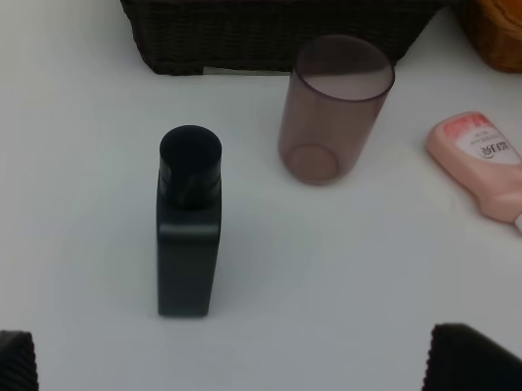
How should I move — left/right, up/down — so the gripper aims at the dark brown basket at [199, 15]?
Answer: left 0.013 meters / up 0.026 meters
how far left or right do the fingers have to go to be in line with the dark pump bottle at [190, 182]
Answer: left 0.014 meters
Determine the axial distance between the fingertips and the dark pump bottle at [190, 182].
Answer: 0.158 meters
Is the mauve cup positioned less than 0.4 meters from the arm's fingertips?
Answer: yes
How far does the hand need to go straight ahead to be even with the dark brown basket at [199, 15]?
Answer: 0.383 meters
